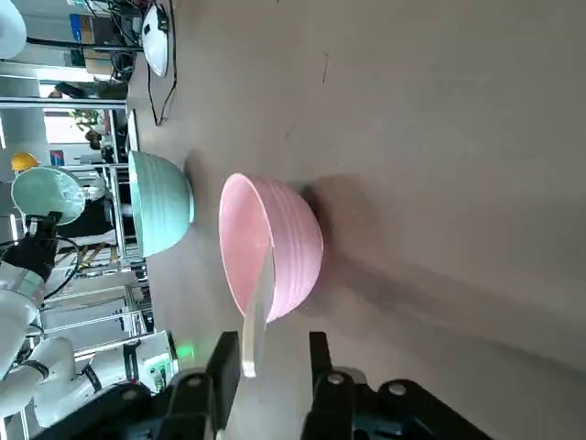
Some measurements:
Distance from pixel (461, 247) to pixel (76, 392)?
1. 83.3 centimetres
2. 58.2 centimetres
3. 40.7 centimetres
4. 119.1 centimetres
4.
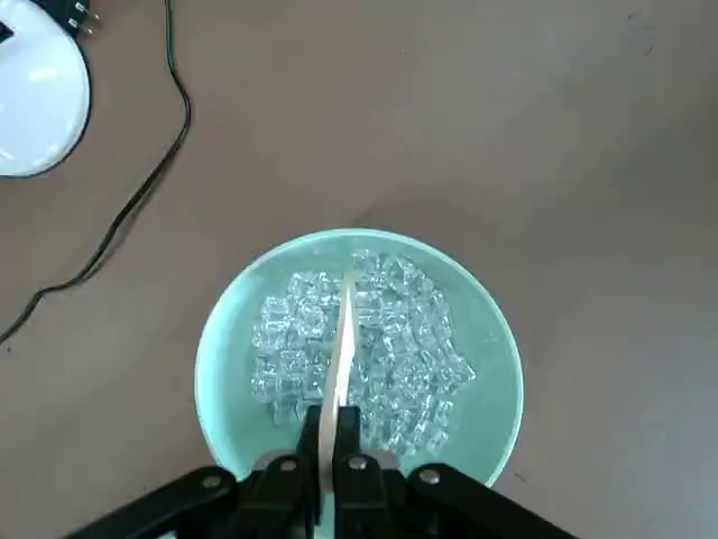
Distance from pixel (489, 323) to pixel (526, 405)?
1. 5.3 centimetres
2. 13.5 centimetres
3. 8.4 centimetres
2.
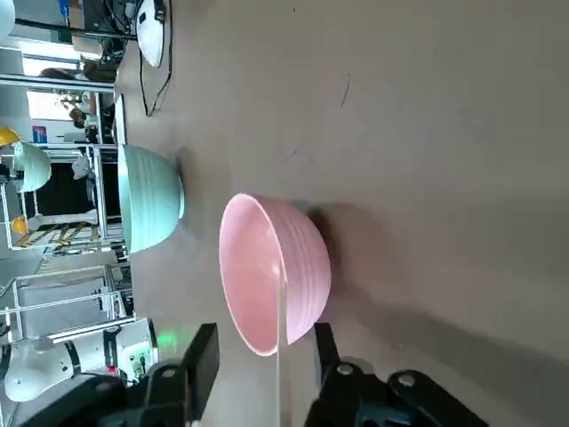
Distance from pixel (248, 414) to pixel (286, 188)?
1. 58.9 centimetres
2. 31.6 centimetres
2.
